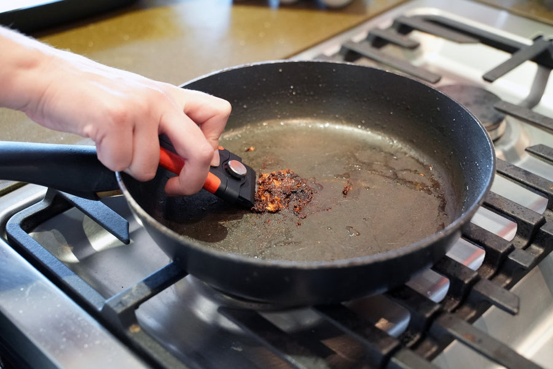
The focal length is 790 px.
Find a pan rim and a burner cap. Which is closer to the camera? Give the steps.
Pan rim: at (337, 263), depth ≈ 53.5 cm
Burner cap: at (479, 106), depth ≈ 81.5 cm
Depths: 53.5 < 81.5
Answer: pan rim
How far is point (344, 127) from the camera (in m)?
0.811
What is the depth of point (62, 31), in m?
0.957
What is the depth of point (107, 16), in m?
1.005
